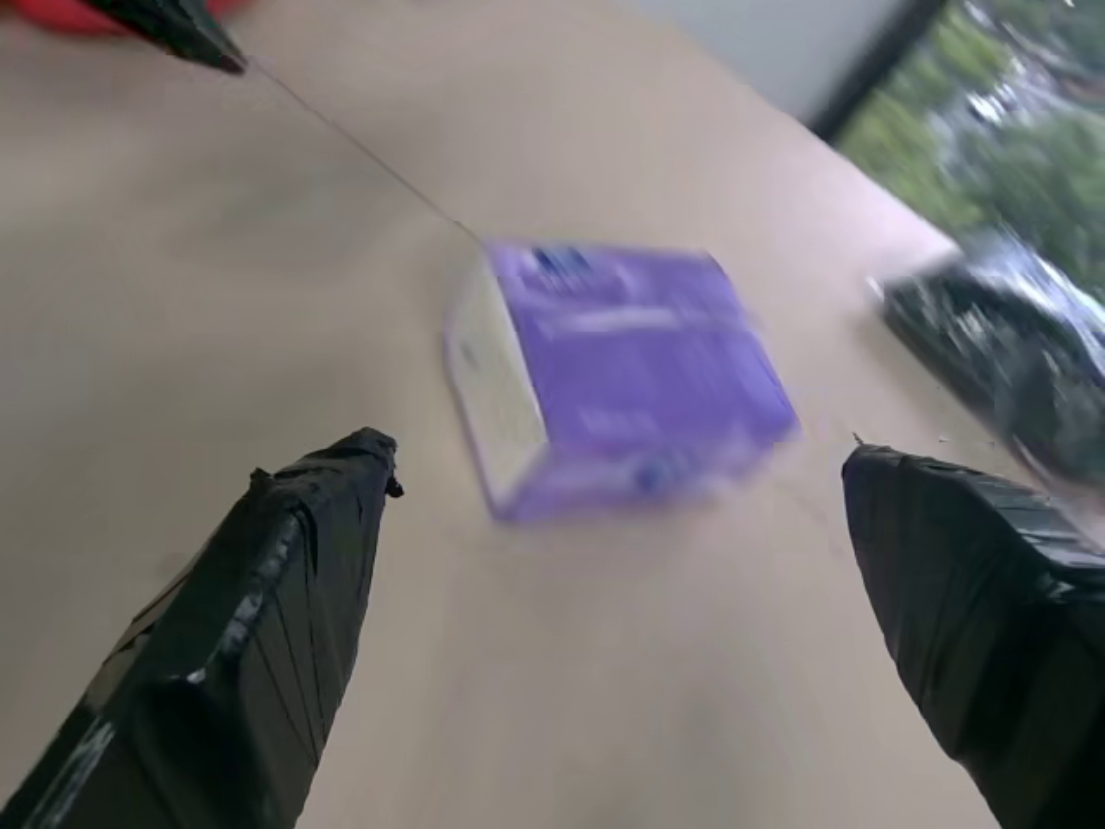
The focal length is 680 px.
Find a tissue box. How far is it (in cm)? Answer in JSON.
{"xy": [615, 380], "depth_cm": 22.7}
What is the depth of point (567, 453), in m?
0.212
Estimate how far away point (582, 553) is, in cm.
24.5
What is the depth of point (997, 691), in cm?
6.6
